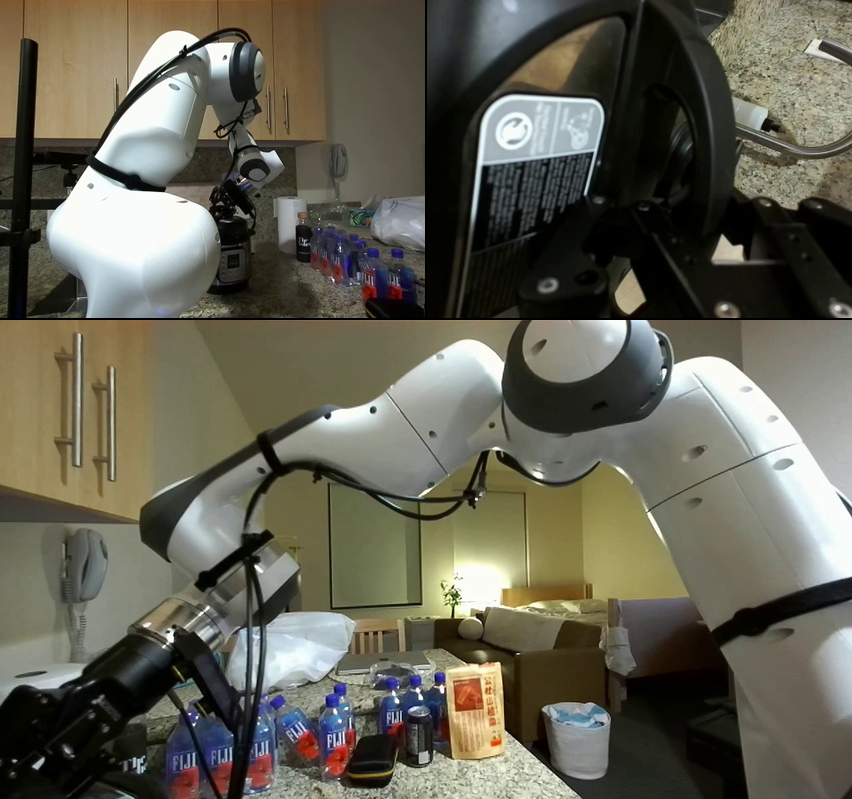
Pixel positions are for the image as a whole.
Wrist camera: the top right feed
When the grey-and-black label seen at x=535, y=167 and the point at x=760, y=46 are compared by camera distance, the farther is the point at x=760, y=46.
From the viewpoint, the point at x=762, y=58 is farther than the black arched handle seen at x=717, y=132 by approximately seventy centimetres.
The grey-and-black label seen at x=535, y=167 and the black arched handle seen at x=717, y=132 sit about seven centimetres from each other.
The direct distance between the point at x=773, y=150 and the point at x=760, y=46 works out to thirty-five centimetres.
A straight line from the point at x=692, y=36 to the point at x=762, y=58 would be seventy-nine centimetres long.
